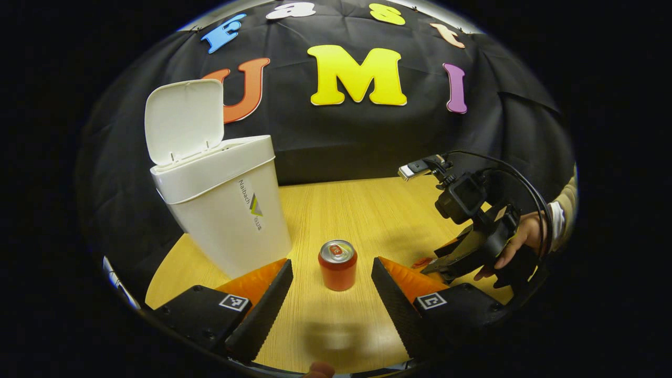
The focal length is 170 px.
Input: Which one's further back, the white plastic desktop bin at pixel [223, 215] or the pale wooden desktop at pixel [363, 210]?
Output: Looks like the pale wooden desktop.
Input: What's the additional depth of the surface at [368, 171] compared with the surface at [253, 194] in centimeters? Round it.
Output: That's about 42cm.
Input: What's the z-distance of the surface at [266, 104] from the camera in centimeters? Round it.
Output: Roughly 46cm.
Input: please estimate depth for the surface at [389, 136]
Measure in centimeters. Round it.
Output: The surface at [389, 136] sits about 55cm away.
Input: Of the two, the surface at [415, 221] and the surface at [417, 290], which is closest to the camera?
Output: I'd say the surface at [417, 290].
